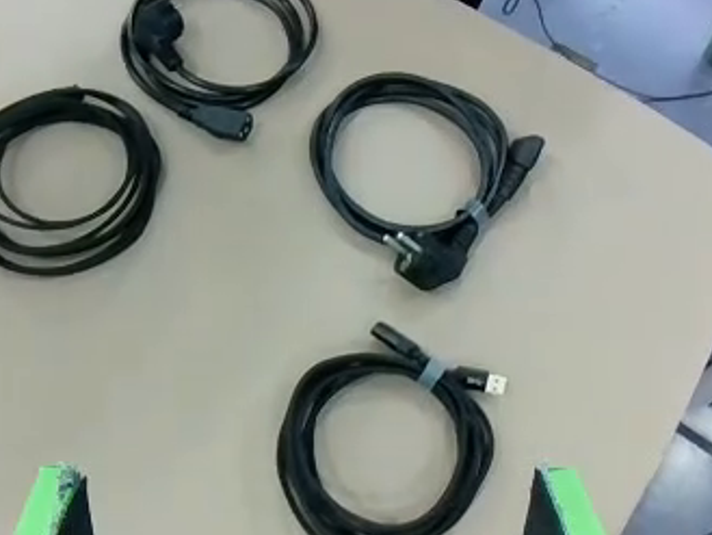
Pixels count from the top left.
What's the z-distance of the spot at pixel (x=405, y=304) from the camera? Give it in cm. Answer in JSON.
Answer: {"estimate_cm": 53.6}
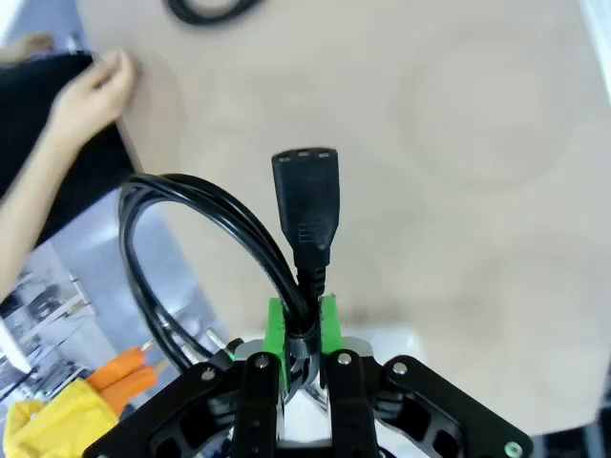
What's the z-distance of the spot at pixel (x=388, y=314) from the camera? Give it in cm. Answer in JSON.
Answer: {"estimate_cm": 42.5}
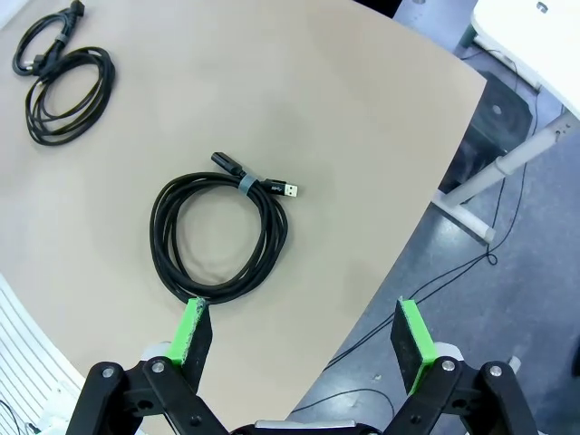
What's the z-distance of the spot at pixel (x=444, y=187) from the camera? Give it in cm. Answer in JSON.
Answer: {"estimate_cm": 119.7}
